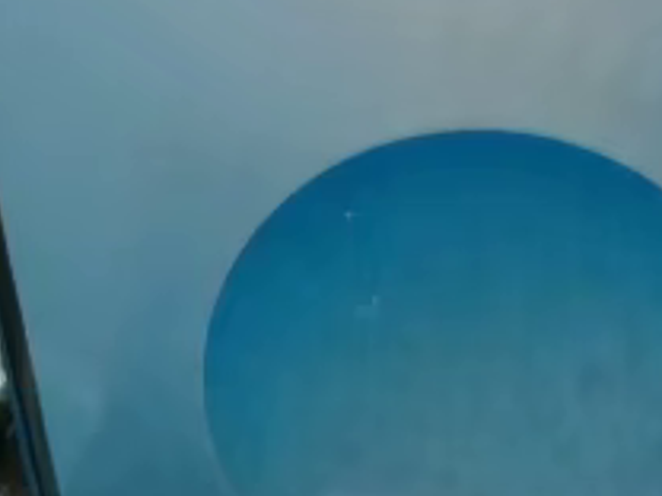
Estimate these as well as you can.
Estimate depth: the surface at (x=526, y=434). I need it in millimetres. approx. 79 millimetres
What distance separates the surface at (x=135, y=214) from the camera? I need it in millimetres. approx. 80 millimetres
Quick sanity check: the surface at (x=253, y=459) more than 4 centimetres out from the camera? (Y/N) Y
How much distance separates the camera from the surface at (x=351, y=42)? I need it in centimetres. approx. 7.3 centimetres
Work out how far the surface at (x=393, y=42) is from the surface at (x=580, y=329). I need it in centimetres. approx. 2.5 centimetres
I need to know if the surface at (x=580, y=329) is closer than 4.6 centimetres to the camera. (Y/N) N
